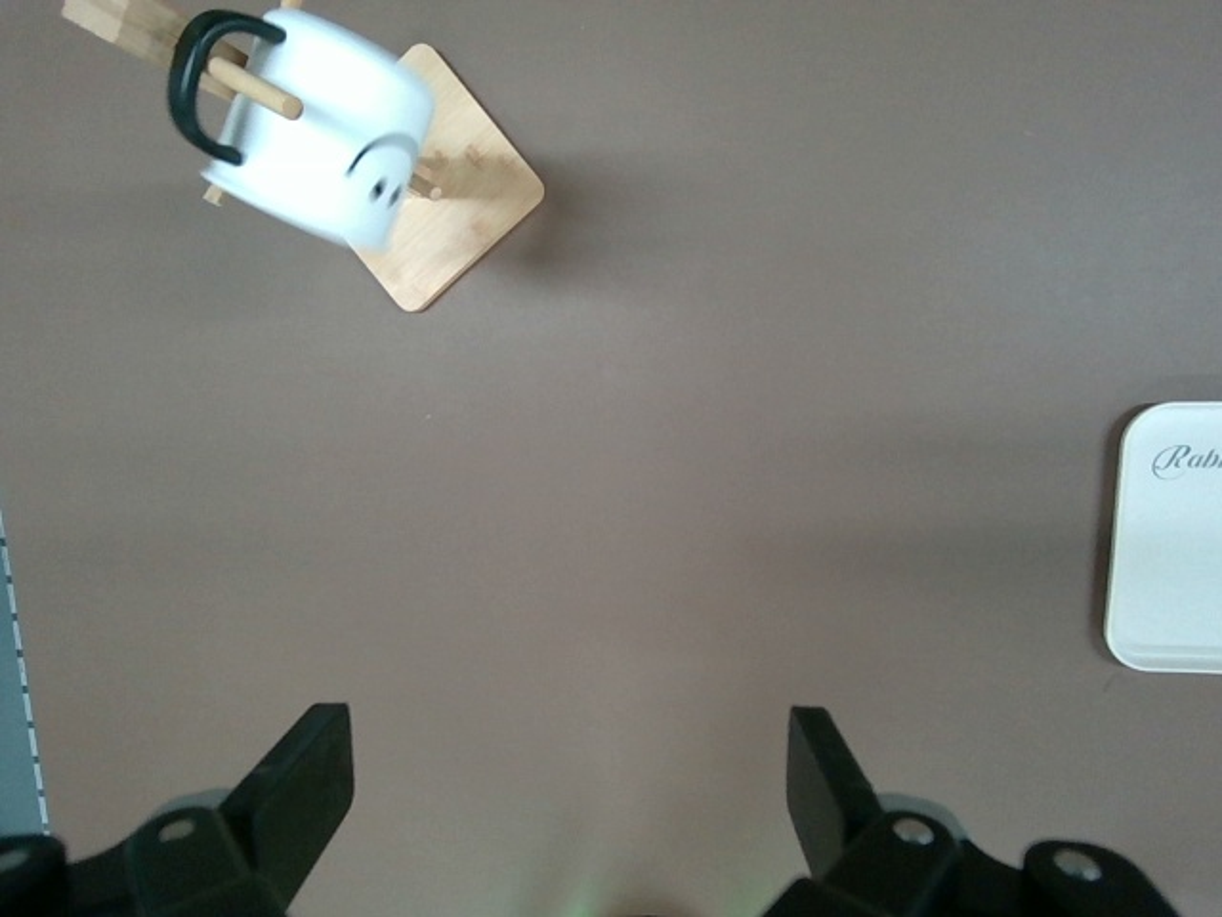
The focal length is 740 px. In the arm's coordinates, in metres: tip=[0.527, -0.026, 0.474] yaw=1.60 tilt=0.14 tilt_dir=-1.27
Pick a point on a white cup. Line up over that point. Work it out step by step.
White cup: pixel (329, 170)
Where the gripper would land: (679, 468)
Error right in the image ~ -0.142 m
Error up in the image ~ 0.177 m
Image right, in the arm's axes = (cos(yaw), sin(yaw)) = (cos(1.60), sin(1.60)) = (-0.029, 1.000)
Image up, in the arm's axes = (-sin(yaw), cos(yaw)) = (-1.000, -0.029)
Move = error right * image right + error up * image up = -0.142 * (-0.029, 1.000) + 0.177 * (-1.000, -0.029) = (-0.173, -0.147) m
New position = tip + move = (0.527, -0.026) + (-0.173, -0.147) = (0.354, -0.173) m
Distance to move = sqrt((-0.173)**2 + (-0.147)**2) = 0.227 m
Lined up before the move (within 0.02 m)? 0.227 >= 0.02, so no
